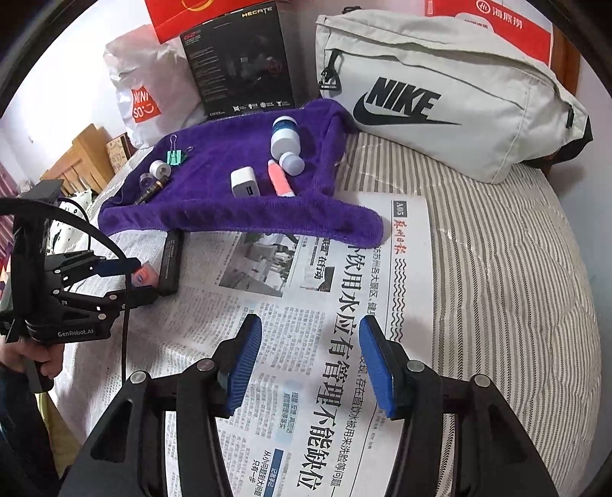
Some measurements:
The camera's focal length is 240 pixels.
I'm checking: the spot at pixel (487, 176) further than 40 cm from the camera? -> no
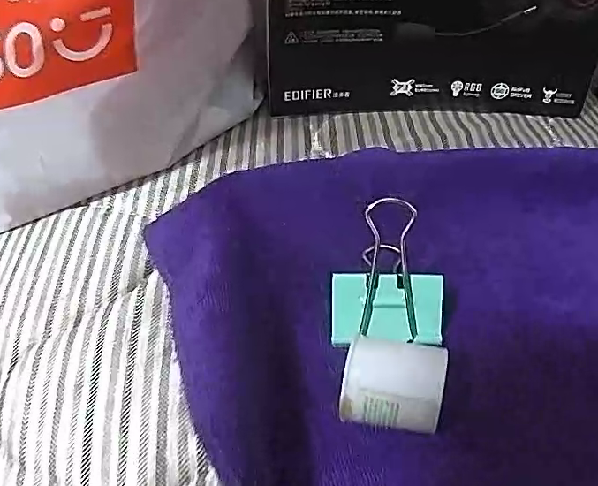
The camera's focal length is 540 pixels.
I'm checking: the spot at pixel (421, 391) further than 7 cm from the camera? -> yes
